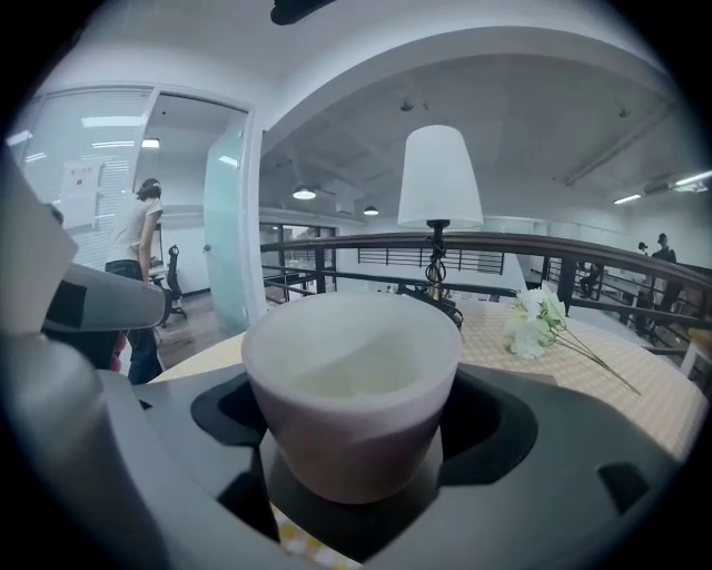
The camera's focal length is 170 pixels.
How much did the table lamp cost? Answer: The photo can't show what the lamp cost.
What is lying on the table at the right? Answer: White artificial-looking flowers
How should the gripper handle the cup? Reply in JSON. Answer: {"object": "cup", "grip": "gentle, from both sides", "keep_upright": true, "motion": "slow"}
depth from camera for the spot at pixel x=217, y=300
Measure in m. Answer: 1.74 meters.
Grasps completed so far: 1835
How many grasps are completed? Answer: 1835 grasps
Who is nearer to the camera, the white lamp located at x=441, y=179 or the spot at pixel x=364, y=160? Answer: The white lamp located at x=441, y=179.
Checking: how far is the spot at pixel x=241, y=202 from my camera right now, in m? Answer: 1.21 meters.
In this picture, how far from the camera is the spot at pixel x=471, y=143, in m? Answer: 2.31 meters.
